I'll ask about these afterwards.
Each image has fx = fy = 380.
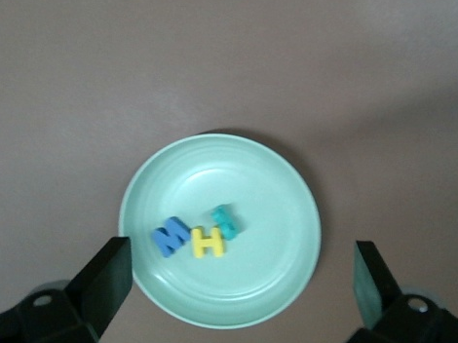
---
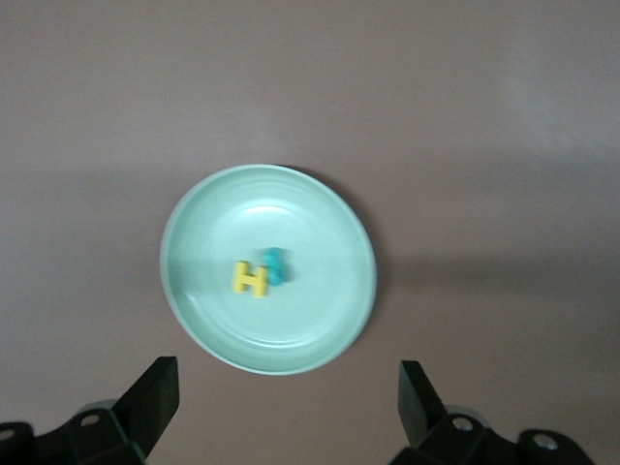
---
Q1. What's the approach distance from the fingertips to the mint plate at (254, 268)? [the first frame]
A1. Approx. 0.218 meters.

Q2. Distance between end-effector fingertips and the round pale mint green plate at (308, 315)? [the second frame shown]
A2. Approx. 0.199 meters.

